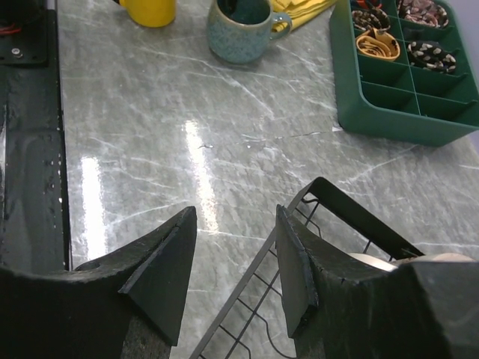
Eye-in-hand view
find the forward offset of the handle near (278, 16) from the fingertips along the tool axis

Still 42.7 centimeters.

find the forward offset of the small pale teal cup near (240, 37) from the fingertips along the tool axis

Still 37.5 centimeters.

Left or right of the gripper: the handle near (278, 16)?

Right, judging by the image.

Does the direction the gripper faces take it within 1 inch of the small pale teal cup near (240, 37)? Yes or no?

no

